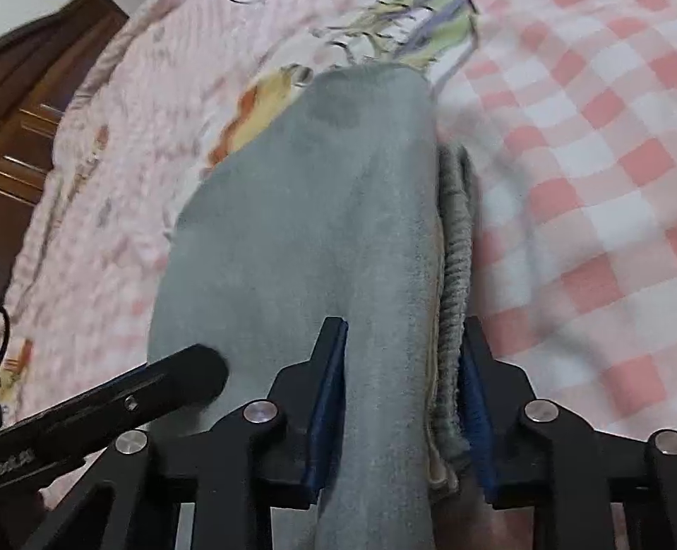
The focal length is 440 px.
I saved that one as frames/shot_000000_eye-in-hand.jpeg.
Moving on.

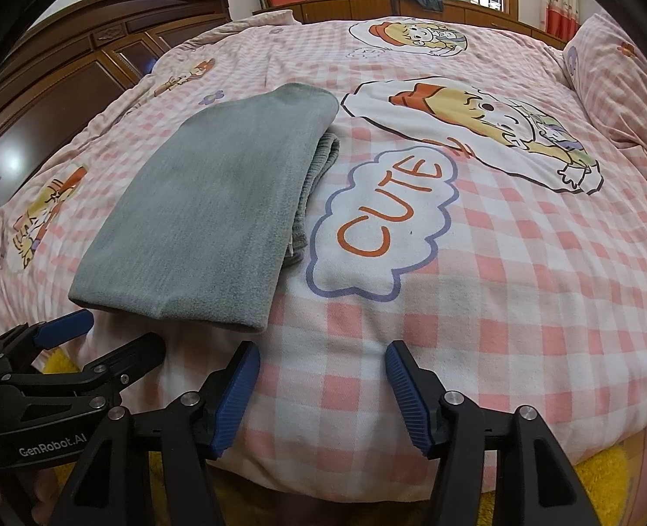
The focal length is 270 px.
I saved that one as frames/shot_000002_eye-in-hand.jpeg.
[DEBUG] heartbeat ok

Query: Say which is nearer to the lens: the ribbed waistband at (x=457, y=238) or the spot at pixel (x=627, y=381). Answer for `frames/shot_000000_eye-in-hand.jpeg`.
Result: The spot at pixel (x=627, y=381)
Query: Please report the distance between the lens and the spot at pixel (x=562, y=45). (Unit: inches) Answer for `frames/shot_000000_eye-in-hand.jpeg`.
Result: 6.4 in
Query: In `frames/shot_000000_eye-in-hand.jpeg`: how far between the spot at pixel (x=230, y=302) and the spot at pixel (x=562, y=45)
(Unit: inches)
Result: 7.5 in
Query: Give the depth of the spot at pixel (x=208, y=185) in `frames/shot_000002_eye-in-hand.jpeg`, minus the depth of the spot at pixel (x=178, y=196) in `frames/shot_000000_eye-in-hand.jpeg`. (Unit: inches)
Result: -10.7 in
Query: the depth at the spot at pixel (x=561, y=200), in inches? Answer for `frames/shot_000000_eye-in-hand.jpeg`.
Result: 5.2 in
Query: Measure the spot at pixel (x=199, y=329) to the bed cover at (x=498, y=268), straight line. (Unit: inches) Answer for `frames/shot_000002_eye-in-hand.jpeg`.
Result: 6.2 in
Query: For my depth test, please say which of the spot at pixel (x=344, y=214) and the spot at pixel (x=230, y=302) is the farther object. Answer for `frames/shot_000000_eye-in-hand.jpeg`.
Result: The spot at pixel (x=230, y=302)
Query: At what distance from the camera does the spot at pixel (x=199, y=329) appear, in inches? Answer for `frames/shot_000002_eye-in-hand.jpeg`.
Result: 4.9 in
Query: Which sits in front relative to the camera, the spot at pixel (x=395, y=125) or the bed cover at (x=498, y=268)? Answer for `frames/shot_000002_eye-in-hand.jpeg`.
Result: The bed cover at (x=498, y=268)
